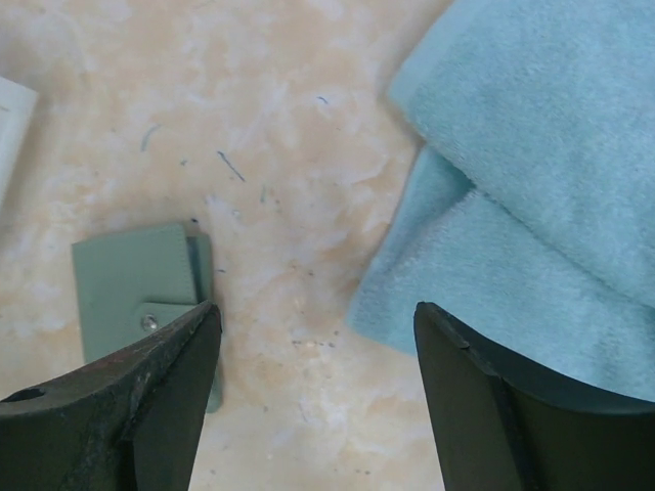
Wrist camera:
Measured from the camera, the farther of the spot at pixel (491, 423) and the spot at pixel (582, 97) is the spot at pixel (582, 97).
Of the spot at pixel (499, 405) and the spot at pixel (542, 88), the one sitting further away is the spot at pixel (542, 88).
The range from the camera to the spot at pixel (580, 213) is 21 cm.
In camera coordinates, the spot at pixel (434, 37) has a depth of 21 cm.
